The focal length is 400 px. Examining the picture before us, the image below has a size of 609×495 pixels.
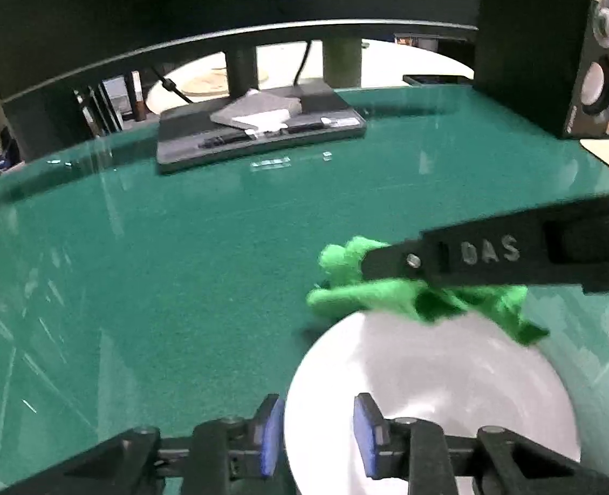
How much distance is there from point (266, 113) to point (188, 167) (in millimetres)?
105

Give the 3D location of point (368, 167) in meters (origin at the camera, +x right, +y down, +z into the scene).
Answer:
(0.057, -0.074, 0.359)

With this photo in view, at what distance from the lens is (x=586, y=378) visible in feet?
0.590

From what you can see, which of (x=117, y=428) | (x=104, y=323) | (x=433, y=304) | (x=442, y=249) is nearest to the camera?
(x=442, y=249)

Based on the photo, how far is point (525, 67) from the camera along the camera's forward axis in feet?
1.464

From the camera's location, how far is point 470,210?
0.996 ft

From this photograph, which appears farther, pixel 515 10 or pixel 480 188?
pixel 515 10

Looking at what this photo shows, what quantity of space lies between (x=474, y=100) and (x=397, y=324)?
47.6 centimetres

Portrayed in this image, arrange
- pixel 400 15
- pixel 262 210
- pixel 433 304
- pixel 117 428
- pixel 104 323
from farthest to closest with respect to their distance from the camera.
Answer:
pixel 400 15
pixel 262 210
pixel 104 323
pixel 117 428
pixel 433 304

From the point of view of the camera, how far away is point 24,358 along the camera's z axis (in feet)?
0.697

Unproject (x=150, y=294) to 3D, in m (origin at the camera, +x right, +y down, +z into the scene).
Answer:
(-0.102, 0.029, 0.250)

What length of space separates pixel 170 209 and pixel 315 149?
0.505 ft

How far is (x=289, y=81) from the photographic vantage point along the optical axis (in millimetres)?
738

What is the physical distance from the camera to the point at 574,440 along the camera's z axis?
0.402ft

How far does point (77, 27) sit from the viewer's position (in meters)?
0.292

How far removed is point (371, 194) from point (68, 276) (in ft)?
0.819

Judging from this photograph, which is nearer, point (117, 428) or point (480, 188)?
point (117, 428)

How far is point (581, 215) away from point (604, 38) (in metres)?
0.484

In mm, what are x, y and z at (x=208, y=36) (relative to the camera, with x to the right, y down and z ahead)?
(-92, -205, 340)

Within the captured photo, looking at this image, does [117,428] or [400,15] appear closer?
[117,428]

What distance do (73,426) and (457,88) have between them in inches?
25.02

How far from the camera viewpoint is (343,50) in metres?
0.637

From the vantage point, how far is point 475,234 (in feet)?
0.341
